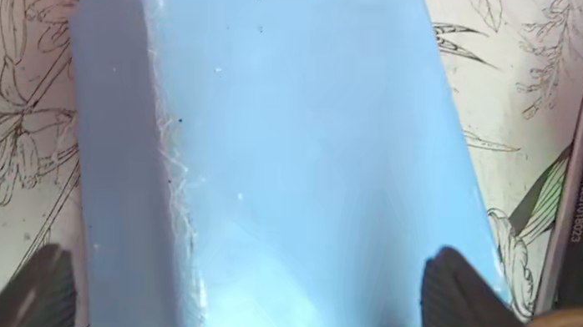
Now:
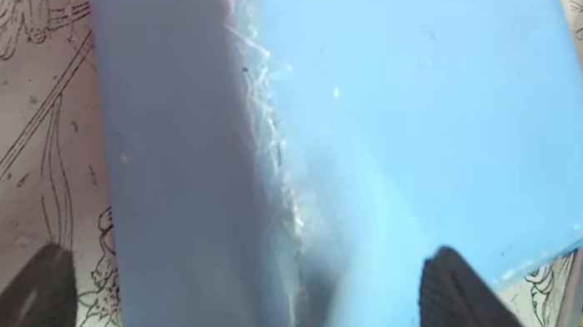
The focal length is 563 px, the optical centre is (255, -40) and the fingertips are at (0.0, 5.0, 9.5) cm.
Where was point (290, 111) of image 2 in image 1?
[203, 212]
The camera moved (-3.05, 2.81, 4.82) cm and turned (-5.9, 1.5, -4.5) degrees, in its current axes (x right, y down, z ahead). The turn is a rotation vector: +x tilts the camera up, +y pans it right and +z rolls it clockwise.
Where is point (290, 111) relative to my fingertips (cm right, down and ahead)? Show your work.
In image 1: (203, 212)
Lens distortion: small
With the camera's turn undone = (203, 212) rotated by (5.9, -1.5, 4.5) degrees = (174, 141)
Parallax in x = 174 - 290 = -116 px
Pixels from centre = 174 - 255 = -81 px
Depth = (focal length * move right - pixels from centre * move ahead) / parallax = (563 * (-3.05) - (-81) * 4.82) / (-116) = (-1717.15 - (-390.42)) / (-116) = -1326.73 / (-116) = 11.4 cm
Right of the camera ~ 0.7 cm
Down from the camera ~ 2.9 cm
Offset = (right, down, depth) - fingertips = (0.7, 2.9, 11.4) - (0.0, 5.0, 9.5) = (0.7, -2.1, 1.9) cm
Would the fingertips close on that exact spot? no
